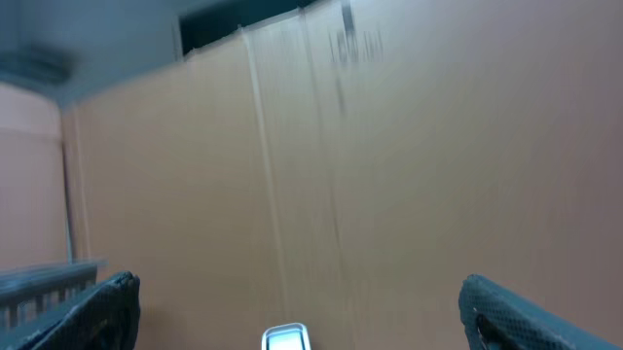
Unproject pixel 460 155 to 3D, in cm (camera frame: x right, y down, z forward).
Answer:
(27.9, -3.4, 57.6)

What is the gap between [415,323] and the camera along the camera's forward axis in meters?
0.589

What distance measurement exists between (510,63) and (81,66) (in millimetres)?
1933

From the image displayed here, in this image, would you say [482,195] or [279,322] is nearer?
[482,195]

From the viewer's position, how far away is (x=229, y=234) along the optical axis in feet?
2.431

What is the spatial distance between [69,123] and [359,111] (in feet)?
2.939

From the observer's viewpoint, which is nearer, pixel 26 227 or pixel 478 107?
pixel 478 107

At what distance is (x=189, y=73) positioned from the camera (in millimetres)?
806

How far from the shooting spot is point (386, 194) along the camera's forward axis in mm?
620

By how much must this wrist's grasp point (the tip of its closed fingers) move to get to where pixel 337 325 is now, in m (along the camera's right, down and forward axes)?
(0.058, 0.274, 0.545)

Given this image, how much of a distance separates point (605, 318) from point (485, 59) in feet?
1.524

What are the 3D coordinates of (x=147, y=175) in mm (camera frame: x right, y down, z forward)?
(-431, 5, 840)

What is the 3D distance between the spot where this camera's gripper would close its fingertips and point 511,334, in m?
0.052

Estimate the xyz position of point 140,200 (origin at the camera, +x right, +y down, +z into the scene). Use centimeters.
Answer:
(-45.2, 7.3, 84.6)

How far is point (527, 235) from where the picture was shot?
535 millimetres

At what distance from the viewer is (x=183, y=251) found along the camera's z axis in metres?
0.786

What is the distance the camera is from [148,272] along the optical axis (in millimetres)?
823

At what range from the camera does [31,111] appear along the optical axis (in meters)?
0.878

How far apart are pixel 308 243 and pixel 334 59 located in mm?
395

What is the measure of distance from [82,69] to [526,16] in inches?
76.12

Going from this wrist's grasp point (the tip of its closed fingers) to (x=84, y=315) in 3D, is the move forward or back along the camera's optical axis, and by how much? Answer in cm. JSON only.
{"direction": "back", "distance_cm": 2.3}

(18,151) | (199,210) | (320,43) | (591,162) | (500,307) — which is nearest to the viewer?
(500,307)

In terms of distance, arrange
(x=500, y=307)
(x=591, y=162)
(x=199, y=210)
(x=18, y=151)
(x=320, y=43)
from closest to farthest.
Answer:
1. (x=500, y=307)
2. (x=591, y=162)
3. (x=320, y=43)
4. (x=199, y=210)
5. (x=18, y=151)

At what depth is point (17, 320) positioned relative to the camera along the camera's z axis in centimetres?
50.5

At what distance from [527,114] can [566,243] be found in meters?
0.225

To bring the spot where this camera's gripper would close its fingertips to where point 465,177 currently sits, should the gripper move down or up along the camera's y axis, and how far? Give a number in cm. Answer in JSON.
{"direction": "up", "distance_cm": 2.8}

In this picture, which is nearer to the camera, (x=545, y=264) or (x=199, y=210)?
(x=545, y=264)
